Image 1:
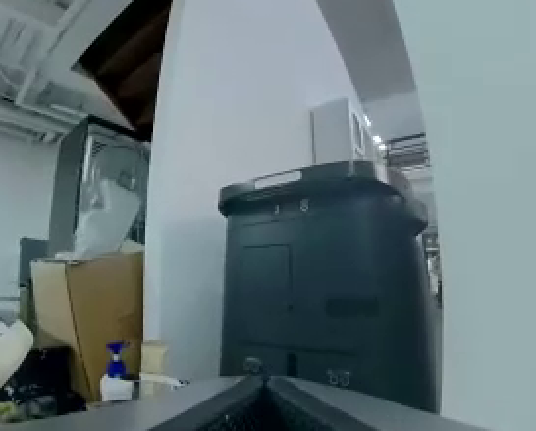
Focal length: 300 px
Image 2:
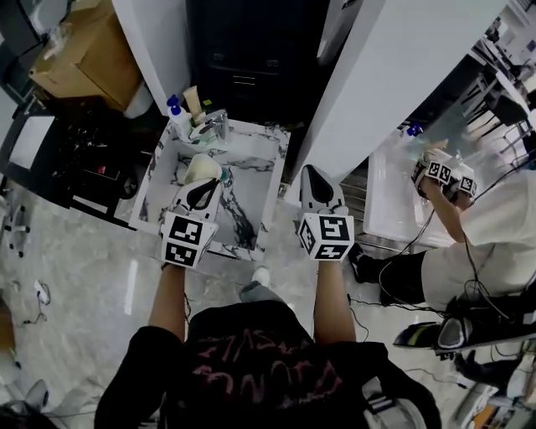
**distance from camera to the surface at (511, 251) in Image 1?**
It's about 23.1cm away.

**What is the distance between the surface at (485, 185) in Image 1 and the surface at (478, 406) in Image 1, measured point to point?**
roughly 21.5cm

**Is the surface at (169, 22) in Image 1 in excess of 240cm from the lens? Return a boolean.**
False

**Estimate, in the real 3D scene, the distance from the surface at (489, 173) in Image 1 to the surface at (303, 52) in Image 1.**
Estimated: 219.6cm.

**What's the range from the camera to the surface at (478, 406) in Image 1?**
That's 21.8cm.

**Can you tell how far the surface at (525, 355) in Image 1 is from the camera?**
Depth: 20.6cm.

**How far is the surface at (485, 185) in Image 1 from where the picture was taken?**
25.3cm from the camera.

